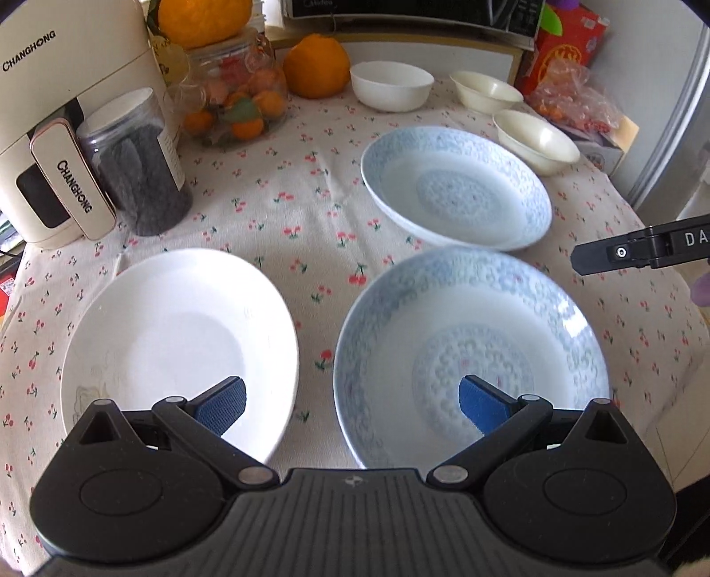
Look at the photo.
large orange pixel: (316, 65)
pixel of the plain white plate: (178, 337)
the blue-patterned plate at pixel (471, 337) camera depth: 20.6 cm
